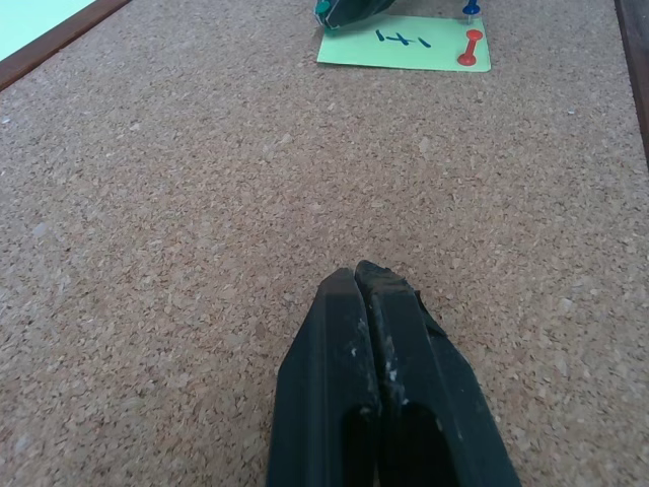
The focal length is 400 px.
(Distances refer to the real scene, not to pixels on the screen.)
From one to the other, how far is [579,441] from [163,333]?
9.8 cm

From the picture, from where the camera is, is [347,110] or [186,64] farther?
[186,64]

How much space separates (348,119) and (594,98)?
0.311 feet

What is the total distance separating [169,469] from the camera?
8.3 centimetres

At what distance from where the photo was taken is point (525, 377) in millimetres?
90

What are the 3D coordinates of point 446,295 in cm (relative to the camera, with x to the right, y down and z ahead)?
(3.2, 1.3, 10.3)

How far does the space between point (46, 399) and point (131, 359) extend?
2.1 cm

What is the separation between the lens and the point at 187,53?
7.49 inches

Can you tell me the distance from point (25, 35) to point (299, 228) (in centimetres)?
20.9

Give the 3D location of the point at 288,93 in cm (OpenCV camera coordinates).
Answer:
(-1.5, -6.3, 16.3)

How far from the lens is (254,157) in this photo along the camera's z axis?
0.460 ft

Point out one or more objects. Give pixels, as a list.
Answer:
- blue pushpin (473, 11)

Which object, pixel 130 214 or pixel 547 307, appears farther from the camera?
pixel 130 214

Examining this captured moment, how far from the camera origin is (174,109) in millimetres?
162

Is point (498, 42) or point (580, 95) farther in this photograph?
point (498, 42)

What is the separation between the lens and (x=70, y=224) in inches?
4.98

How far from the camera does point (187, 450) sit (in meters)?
0.09

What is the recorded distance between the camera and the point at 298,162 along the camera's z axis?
0.451 ft
